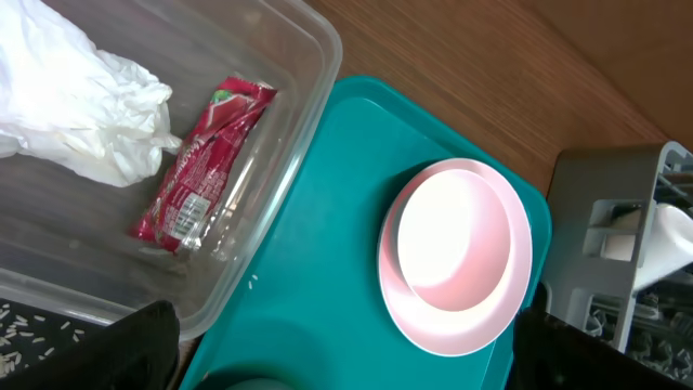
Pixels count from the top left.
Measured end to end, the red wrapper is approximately 131 millimeters.
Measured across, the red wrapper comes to 38 millimeters.
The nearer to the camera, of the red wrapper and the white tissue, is the white tissue.
